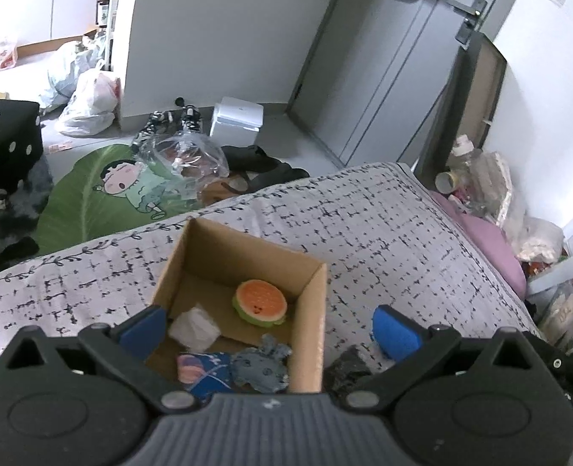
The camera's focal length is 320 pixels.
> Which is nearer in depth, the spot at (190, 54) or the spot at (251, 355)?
the spot at (251, 355)
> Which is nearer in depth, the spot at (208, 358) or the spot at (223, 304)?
the spot at (208, 358)
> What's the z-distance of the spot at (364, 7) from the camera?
1.112 m
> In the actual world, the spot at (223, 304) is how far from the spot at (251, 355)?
0.068 m
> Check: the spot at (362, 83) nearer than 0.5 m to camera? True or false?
false
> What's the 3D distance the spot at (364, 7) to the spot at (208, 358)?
1.459 m
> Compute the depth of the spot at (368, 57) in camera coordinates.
1.202 m
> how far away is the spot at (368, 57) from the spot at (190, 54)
0.760 m
